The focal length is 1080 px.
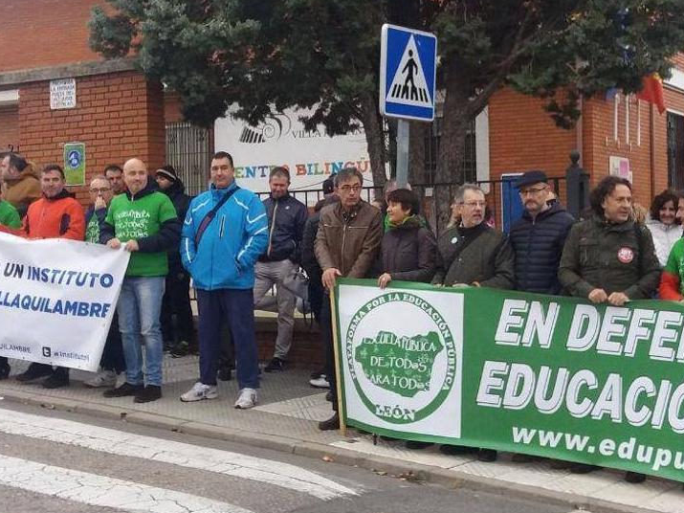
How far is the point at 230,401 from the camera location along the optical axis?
8654 mm

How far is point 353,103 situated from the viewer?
12.2m

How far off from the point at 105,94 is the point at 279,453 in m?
5.65

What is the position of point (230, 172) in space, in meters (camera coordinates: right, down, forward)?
(-0.88, -0.65, 8.43)

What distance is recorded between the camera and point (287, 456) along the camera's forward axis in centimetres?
714

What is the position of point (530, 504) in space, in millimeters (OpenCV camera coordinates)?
(1052, 1386, 6053)

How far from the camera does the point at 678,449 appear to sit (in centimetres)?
616

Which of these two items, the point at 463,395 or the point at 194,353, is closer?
the point at 463,395

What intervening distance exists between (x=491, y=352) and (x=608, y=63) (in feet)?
13.6

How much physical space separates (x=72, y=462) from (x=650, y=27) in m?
6.51

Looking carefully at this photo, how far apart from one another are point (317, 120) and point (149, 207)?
16.0 feet

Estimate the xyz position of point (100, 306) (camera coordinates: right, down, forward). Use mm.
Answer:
(-1950, 406, 8742)

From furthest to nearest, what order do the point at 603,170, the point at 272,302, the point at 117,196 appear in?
the point at 603,170 → the point at 272,302 → the point at 117,196

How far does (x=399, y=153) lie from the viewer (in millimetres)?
7797

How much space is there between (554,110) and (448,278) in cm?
602

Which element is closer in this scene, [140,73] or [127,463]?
[127,463]

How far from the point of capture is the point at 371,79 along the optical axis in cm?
1048

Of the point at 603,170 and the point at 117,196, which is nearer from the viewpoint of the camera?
the point at 117,196

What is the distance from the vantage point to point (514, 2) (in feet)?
36.5

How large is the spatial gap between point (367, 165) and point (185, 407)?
914cm

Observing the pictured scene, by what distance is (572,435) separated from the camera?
21.6ft

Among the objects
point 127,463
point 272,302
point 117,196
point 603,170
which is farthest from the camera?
point 603,170

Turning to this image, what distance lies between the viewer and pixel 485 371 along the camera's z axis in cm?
692
